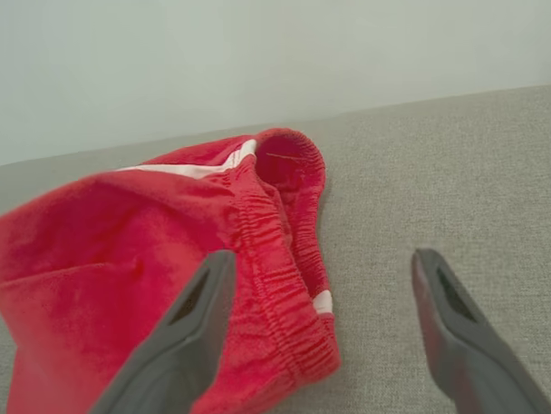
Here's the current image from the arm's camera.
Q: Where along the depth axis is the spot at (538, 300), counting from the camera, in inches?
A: about 7 inches
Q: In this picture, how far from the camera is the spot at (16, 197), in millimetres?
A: about 450 millimetres
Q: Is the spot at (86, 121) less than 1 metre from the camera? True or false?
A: true
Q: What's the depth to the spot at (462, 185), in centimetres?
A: about 26 centimetres
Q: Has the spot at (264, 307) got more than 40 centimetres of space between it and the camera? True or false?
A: false
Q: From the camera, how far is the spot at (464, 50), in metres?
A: about 0.48 metres
